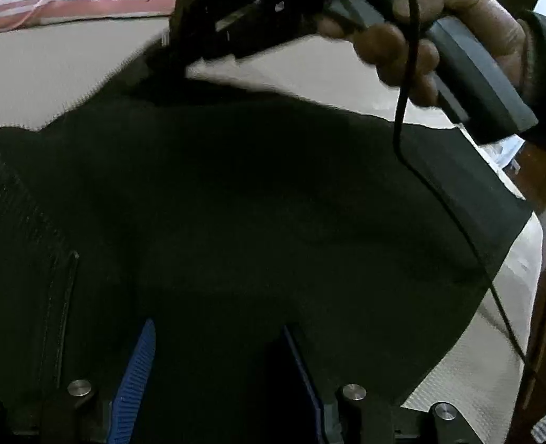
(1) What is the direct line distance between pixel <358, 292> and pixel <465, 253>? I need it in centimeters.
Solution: 12.7 cm
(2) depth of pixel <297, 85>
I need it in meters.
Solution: 0.339 m
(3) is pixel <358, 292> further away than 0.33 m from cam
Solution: No
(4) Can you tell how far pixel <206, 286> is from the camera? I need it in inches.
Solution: 5.5 in
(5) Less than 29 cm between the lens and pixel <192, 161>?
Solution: Yes
